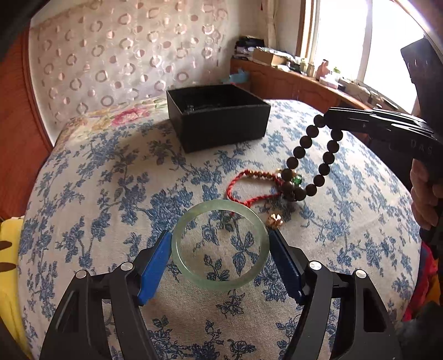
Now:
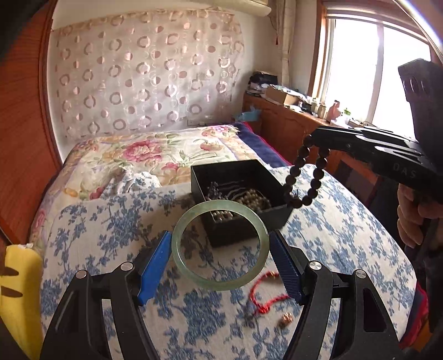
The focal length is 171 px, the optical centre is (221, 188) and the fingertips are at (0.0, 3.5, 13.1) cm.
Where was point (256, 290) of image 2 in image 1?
[234, 189]
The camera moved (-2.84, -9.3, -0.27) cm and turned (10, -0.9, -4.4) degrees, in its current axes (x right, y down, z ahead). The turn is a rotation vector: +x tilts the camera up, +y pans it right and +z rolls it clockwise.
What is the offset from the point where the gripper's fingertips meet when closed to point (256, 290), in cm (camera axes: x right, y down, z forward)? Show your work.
Same point in image 1: (234, 189)
Lens distortion: too large to triangulate
Depth ~ 18.0 cm
Right of the camera ~ 4.4 cm
Down from the camera ~ 12.6 cm
From the fingertips = (right, down, depth) - fingertips = (4.4, 12.6, 18.0) - (0.0, 3.5, 13.1) = (4.4, 9.1, 4.9) cm
Between the fingers? no
